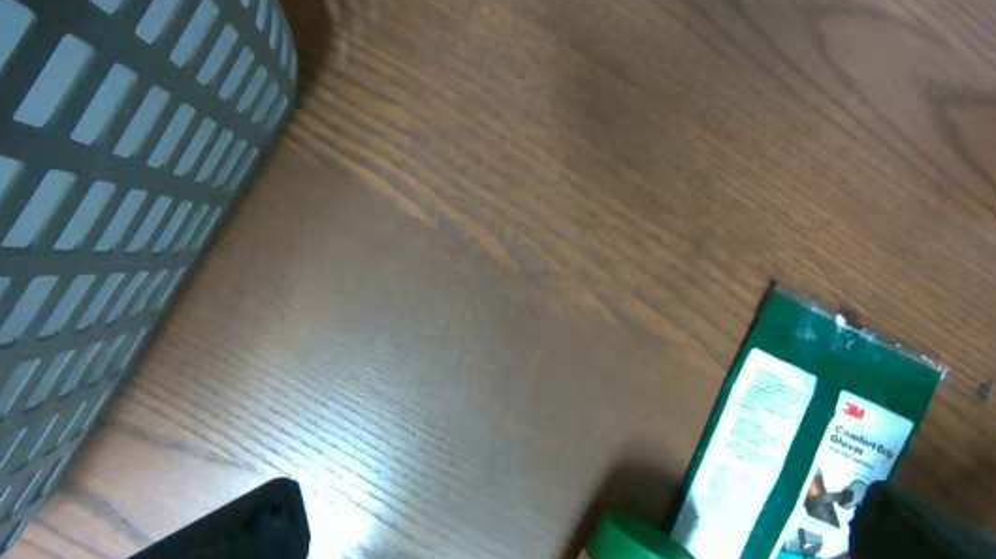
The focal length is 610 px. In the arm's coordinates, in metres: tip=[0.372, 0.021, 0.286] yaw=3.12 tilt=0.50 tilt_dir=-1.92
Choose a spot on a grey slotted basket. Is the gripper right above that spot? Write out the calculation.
Grey slotted basket: at (132, 59)
Going straight down, the gripper lands at: (490, 358)
Error right in the image ≈ -0.118 m
Error up in the image ≈ 0.107 m
Image right, in the arm's axes = (cos(yaw), sin(yaw)) = (cos(3.12), sin(3.12)) = (-1.000, 0.022)
Image up, in the arm's axes = (-sin(yaw), cos(yaw)) = (-0.022, -1.000)
Move = error right × image right + error up × image up = -0.118 × (-1.000, 0.022) + 0.107 × (-0.022, -1.000) = (0.116, -0.110) m
New position = tip + move = (0.372, 0.021) + (0.116, -0.110) = (0.488, -0.089) m
Distance to move = √(0.116² + (-0.110)²) = 0.160 m
Lined up (within 0.02 m)? 0.160 ≥ 0.02, so no
